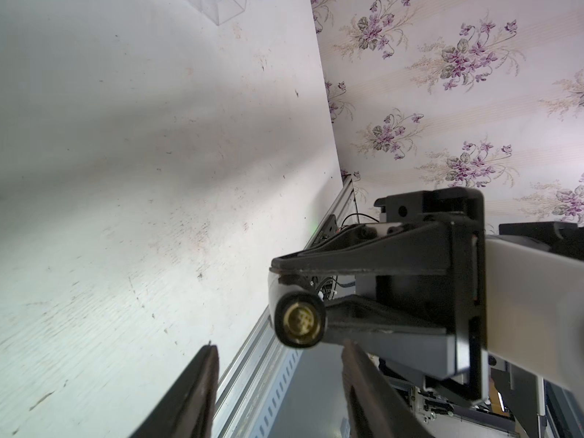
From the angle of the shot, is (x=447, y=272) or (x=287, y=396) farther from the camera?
(x=287, y=396)

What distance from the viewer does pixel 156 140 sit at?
7.84 inches

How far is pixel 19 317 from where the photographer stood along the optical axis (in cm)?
12.7

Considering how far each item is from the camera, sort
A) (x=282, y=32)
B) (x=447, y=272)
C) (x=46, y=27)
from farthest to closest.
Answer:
(x=282, y=32) → (x=46, y=27) → (x=447, y=272)

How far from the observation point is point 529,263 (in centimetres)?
10.3

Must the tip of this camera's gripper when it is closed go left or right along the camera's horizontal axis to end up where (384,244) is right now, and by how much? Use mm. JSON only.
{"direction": "right", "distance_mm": 46}

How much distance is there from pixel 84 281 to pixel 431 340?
7.90 inches

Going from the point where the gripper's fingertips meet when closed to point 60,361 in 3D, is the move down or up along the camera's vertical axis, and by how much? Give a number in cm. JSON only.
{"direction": "down", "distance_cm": 3.0}

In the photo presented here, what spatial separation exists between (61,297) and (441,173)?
29.75 inches

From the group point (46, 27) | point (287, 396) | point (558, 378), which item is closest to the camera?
point (558, 378)

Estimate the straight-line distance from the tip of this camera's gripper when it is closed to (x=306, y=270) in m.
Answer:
0.033

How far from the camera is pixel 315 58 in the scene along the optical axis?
52.6 centimetres

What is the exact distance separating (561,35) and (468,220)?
642 millimetres

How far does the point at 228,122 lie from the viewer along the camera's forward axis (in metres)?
0.276

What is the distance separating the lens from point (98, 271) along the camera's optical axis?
16.0 cm

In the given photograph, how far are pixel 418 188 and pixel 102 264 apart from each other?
72.5 centimetres

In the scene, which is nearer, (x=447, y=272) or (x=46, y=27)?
(x=447, y=272)

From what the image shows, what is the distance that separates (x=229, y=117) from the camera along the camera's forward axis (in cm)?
27.8

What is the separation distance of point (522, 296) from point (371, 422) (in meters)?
0.083

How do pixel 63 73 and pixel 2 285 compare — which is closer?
pixel 2 285

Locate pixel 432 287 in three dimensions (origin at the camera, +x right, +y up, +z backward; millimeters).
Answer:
(71, -33, -128)

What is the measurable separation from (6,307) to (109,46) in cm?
16.7

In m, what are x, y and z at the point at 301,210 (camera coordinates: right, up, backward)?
(0.016, 0.015, -0.439)

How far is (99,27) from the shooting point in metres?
0.165

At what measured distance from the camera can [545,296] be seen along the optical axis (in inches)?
3.78

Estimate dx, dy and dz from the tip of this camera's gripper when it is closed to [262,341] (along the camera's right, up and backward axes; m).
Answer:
(-0.035, -0.099, -0.224)

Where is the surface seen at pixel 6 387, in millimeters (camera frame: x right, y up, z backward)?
(-149, -82, -123)
